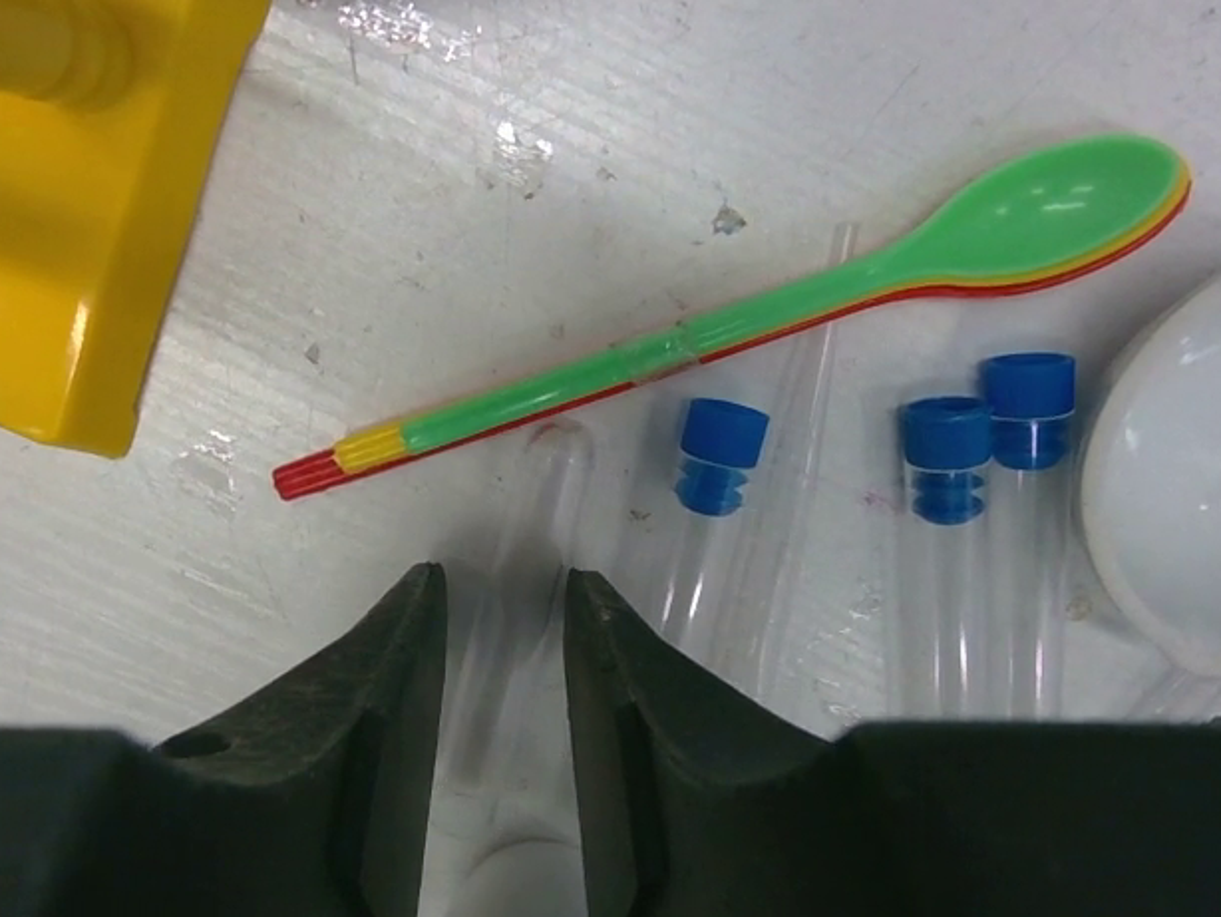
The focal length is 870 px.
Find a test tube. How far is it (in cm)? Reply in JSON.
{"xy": [939, 675], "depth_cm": 15.5}
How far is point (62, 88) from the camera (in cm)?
10.5
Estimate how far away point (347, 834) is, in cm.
6.3
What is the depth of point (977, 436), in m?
0.13
